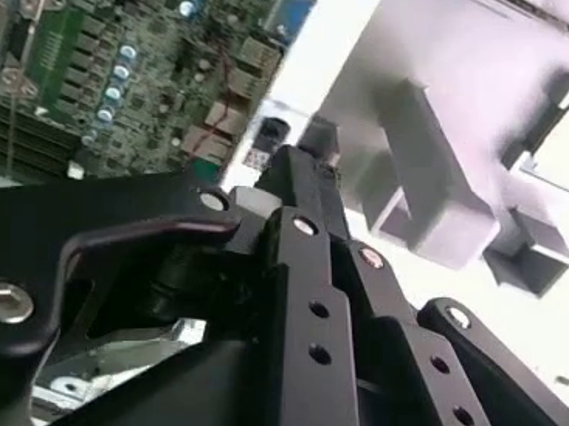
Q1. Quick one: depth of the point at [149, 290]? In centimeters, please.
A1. 10.5 cm

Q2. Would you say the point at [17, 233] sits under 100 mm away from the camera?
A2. Yes

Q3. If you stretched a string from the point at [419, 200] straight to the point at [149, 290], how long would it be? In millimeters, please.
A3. 182 mm

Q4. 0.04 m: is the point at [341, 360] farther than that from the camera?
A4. Yes

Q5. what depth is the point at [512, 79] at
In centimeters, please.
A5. 35.8 cm

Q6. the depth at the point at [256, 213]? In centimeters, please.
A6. 12.7 cm

